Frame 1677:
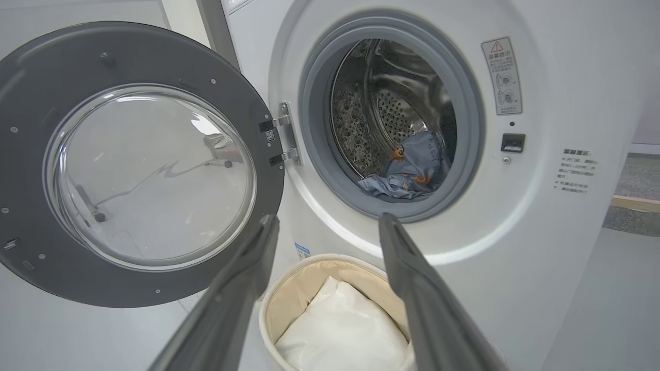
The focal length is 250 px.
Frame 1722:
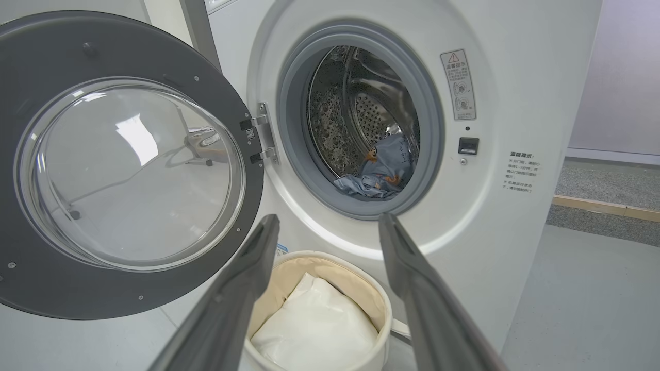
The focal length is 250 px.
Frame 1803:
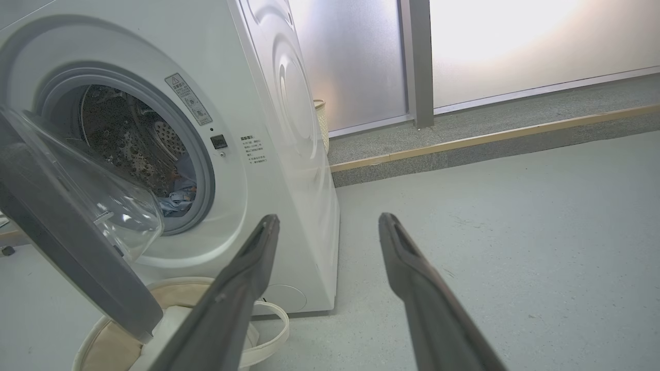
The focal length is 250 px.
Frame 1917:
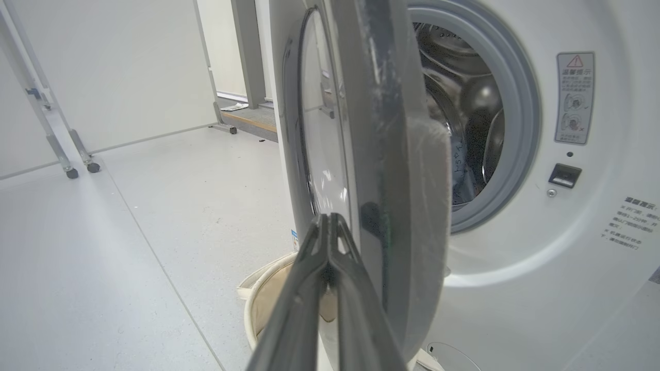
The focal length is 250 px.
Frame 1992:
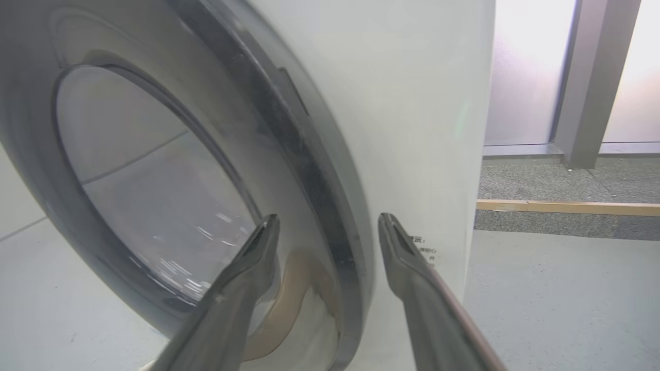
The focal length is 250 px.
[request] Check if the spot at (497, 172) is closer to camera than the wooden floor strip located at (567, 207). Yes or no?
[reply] no
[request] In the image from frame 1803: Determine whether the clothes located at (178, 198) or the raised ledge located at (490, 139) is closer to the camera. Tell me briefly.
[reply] The clothes is closer to the camera.
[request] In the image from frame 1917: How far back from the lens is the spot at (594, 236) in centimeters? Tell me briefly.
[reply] Somewhere near 23.8 cm.
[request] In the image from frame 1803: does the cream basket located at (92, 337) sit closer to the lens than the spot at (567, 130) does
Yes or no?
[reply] yes
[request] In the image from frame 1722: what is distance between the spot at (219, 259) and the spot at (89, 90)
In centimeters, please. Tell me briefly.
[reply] About 38.3 cm apart.
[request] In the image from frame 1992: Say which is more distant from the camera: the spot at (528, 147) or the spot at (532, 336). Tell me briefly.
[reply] That's the spot at (528, 147).
